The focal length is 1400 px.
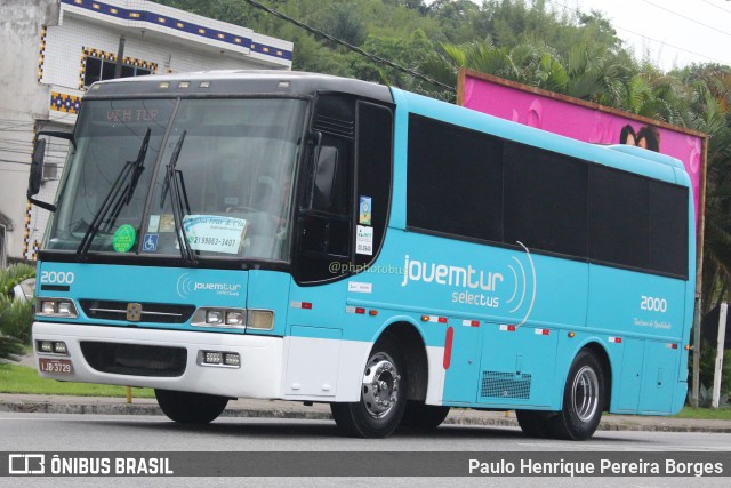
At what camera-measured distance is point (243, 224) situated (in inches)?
488

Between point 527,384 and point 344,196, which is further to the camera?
point 527,384

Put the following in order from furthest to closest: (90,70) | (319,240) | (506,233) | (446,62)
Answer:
(90,70) → (446,62) → (506,233) → (319,240)

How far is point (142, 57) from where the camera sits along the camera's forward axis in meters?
42.8

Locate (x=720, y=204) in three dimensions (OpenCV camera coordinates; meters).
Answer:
(8.65, -0.97, 34.22)

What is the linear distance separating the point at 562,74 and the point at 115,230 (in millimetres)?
20083

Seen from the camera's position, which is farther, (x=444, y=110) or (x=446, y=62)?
(x=446, y=62)

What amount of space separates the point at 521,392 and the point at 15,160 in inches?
1108

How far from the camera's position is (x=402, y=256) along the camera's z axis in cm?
1383

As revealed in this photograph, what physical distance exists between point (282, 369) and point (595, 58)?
2300 cm

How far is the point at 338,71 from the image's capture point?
78312 millimetres

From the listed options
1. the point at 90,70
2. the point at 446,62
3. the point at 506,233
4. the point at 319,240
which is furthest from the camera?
the point at 90,70

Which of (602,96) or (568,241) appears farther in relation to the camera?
(602,96)

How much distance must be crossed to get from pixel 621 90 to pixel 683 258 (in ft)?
46.7

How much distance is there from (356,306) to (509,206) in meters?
3.15

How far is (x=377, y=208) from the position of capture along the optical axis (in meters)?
13.5

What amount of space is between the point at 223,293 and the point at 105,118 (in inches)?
92.7

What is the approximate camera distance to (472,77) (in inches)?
978

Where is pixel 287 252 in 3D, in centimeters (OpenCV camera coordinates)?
(-69, 7, 1241)

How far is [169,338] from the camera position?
40.8 feet

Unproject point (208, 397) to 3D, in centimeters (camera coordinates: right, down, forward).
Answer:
(-167, 163, 1493)

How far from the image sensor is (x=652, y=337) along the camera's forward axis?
18.4m

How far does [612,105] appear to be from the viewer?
108ft
